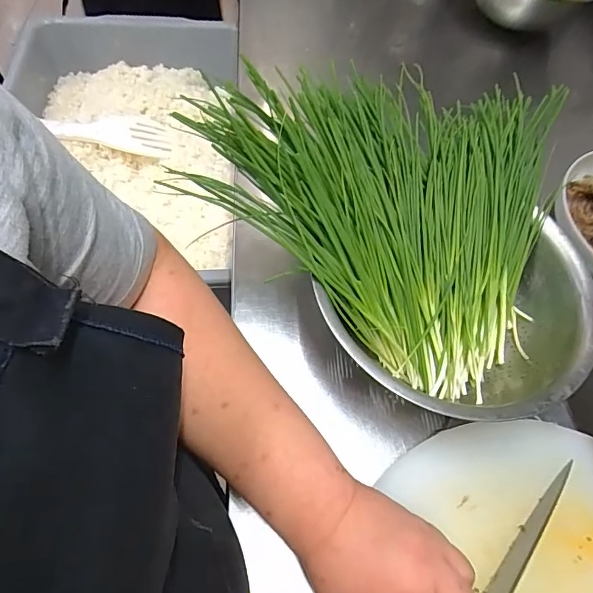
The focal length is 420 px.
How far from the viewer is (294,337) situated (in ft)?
1.39

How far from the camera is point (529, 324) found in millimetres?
426

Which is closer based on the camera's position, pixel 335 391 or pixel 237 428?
pixel 237 428

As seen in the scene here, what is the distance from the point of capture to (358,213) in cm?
38.6

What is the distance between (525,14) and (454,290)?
1.981ft

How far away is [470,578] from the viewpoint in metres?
0.28

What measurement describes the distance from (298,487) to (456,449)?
16.3 centimetres

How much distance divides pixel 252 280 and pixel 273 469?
8.19 inches

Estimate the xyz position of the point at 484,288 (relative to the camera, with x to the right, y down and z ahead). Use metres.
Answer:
(0.182, -0.008, 0.406)

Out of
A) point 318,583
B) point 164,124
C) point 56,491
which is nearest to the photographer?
point 56,491

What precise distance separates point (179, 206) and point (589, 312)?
628mm

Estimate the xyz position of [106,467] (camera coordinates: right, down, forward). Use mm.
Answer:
(-64, 58, 140)

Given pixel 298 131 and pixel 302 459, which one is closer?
pixel 302 459

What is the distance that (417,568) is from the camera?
0.860ft

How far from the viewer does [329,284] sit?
37.0 centimetres

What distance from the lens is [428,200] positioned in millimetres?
419

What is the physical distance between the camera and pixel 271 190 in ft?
1.14

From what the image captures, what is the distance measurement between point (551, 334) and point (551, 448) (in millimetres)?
102

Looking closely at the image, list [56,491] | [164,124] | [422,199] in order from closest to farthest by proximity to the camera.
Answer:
1. [56,491]
2. [422,199]
3. [164,124]

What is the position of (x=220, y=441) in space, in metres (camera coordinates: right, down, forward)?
(-0.053, 0.101, 0.292)

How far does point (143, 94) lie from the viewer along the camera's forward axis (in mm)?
802

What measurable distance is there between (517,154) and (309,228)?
243mm

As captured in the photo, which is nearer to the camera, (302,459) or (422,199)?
(302,459)
